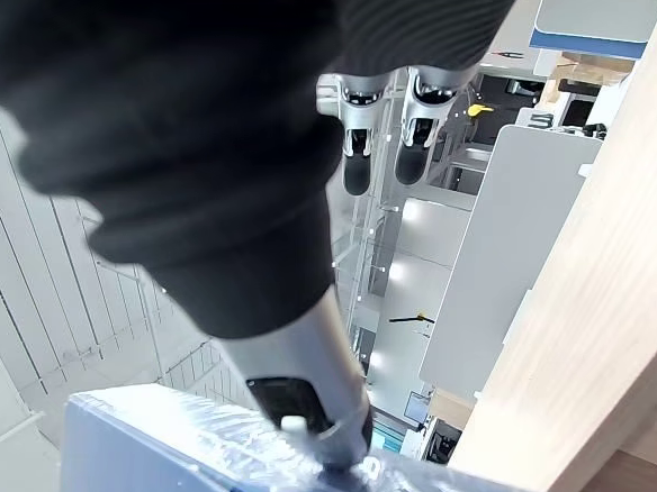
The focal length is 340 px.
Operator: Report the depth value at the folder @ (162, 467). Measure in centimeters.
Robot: It's roughly 10.6 cm from the lens.
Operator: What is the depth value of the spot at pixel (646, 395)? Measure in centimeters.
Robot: Close to 18.8 cm.
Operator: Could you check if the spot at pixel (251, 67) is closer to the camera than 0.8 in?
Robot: no
